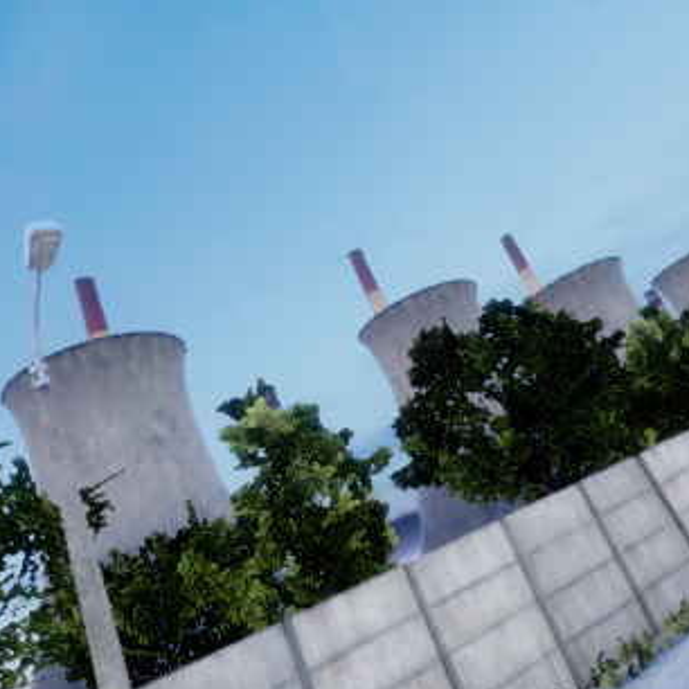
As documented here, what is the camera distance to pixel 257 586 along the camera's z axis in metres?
17.8

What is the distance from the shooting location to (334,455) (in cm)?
1755

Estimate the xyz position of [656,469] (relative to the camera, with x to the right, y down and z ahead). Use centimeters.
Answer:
(881, 342, 2058)

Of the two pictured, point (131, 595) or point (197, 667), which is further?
point (131, 595)

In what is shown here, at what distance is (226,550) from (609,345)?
1341 centimetres

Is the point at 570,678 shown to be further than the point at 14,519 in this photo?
Yes

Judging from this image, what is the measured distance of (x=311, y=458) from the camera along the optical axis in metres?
17.9

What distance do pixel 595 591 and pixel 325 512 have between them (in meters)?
6.67

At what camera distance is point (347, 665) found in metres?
14.1

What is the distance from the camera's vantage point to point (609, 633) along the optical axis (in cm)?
1712

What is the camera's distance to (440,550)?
633 inches

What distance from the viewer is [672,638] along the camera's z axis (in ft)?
54.7

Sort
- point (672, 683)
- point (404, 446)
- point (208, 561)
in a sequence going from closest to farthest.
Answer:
1. point (672, 683)
2. point (208, 561)
3. point (404, 446)

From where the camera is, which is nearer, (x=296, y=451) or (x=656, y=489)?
(x=296, y=451)

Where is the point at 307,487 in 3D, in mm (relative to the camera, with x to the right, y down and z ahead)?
(-831, 3264, 17650)

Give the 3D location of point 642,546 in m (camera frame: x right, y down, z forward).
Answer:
(7.66, 5.04, 18.96)

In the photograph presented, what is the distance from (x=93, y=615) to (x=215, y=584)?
669 centimetres

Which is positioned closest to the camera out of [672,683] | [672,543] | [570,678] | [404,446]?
[672,683]

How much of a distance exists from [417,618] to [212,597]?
4444mm

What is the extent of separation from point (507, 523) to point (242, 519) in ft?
19.9

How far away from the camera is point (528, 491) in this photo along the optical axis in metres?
26.8

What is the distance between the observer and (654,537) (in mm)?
19297

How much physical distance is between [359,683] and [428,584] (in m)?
2.45
